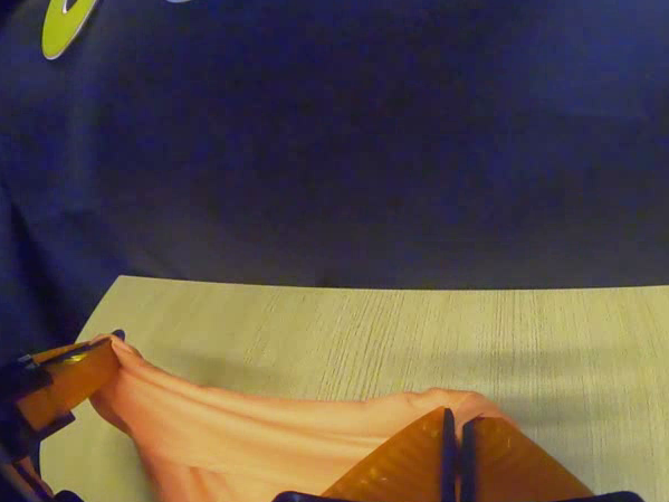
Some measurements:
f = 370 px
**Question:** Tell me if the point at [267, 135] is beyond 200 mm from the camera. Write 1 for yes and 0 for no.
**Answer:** 1

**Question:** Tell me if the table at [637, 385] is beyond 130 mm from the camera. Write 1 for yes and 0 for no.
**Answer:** 1

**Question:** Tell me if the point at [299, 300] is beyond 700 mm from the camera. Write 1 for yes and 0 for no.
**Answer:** 0

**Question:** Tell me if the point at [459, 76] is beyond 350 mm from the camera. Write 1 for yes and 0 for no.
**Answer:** 0

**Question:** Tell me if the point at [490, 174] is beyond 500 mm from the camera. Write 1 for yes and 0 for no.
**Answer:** 0

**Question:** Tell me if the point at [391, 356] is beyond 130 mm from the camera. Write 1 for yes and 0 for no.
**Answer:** 1

